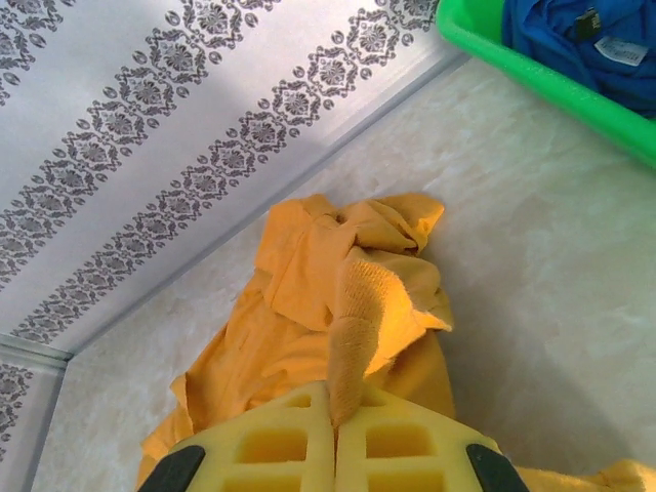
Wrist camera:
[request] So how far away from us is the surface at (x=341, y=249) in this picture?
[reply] The surface at (x=341, y=249) sits about 336 mm away.
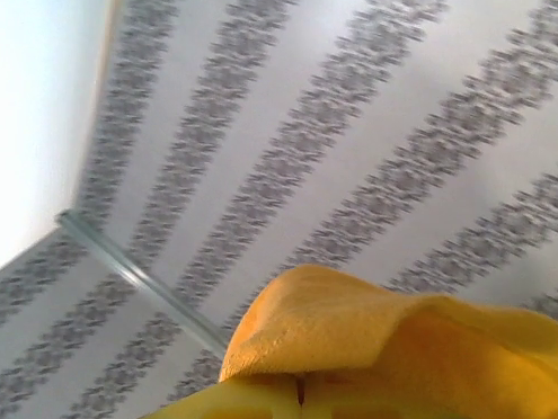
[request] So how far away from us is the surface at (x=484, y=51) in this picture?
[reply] The surface at (x=484, y=51) sits about 428 mm away.
